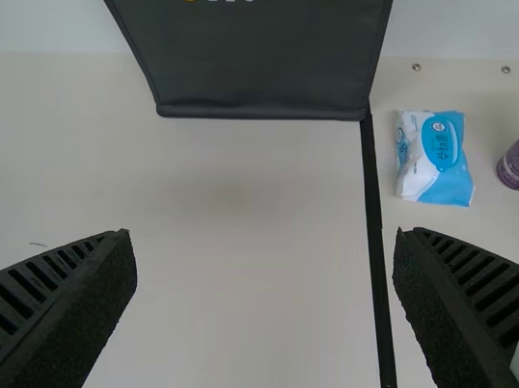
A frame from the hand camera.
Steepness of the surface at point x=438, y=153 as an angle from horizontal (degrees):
6 degrees
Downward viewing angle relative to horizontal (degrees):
62 degrees
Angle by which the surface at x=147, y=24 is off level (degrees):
89 degrees
